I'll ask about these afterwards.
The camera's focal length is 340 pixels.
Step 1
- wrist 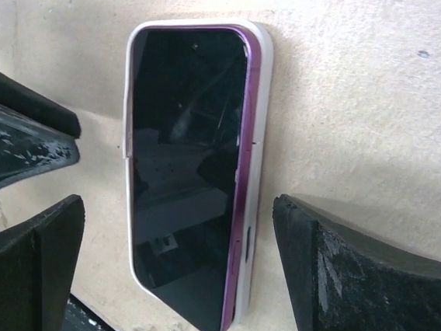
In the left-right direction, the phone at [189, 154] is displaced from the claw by 5 mm to the right.
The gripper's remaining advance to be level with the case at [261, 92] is 25 mm.
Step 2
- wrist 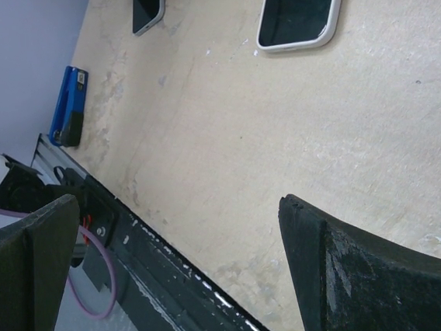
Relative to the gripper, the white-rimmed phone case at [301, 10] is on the right.
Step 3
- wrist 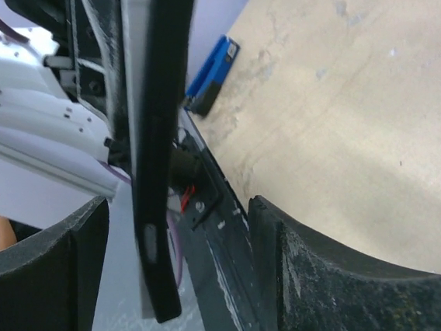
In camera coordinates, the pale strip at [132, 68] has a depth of 93 mm.
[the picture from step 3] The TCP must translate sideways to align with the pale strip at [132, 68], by 12 mm to the left.
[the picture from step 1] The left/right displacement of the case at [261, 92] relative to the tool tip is 33 mm to the right.
